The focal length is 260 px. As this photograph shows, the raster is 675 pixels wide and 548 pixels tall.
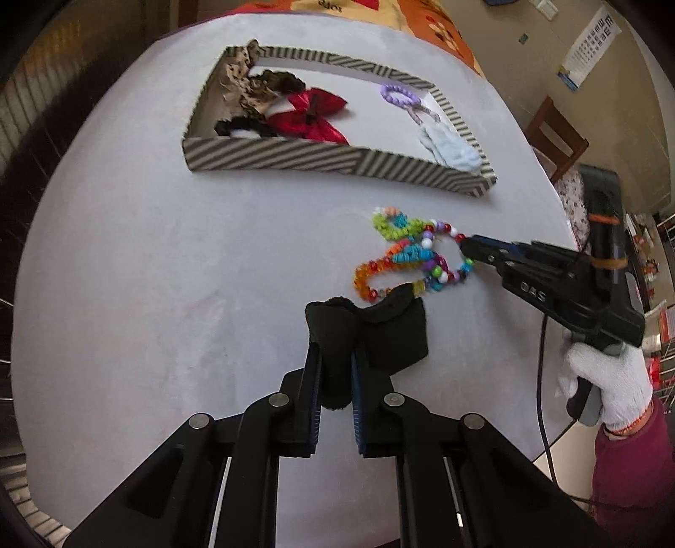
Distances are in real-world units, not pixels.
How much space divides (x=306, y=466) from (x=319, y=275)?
0.134 m

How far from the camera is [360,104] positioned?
10.84 inches

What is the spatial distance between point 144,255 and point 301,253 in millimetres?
118

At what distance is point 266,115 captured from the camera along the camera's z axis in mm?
223

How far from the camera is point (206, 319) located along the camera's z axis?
151mm

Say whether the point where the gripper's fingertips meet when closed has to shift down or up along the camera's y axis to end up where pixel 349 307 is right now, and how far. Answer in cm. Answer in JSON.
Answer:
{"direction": "up", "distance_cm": 2.3}

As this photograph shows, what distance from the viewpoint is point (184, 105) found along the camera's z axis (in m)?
0.201

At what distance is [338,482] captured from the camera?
139mm

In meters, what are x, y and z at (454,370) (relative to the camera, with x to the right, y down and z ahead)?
(0.098, 0.073, 0.192)

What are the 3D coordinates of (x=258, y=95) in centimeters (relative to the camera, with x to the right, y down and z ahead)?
(-7.5, -17.9, 19.2)

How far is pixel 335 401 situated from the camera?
4.44 inches

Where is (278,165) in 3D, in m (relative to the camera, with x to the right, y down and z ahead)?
(-0.049, -0.098, 0.198)

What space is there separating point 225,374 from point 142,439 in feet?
0.265

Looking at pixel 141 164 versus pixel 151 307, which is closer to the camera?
pixel 151 307

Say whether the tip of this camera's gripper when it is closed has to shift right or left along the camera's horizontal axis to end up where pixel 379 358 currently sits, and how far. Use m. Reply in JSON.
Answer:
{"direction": "right", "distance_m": 0.023}

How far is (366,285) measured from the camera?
0.608ft

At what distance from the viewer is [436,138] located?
25.4 cm

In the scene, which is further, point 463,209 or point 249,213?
point 463,209

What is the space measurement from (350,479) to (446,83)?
2.010 ft

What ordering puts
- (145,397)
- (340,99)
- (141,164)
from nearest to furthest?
(145,397) < (141,164) < (340,99)

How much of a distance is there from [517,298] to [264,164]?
297 mm

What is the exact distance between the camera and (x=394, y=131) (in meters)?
0.273

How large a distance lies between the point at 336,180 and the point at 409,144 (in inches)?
5.02

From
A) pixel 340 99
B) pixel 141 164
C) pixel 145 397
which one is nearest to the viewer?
pixel 145 397

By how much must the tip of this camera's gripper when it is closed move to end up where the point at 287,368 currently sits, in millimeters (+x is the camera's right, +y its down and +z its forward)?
(-31, 20, 27)

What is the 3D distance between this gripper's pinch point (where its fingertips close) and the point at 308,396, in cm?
4.8

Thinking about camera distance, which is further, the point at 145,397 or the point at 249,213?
the point at 249,213
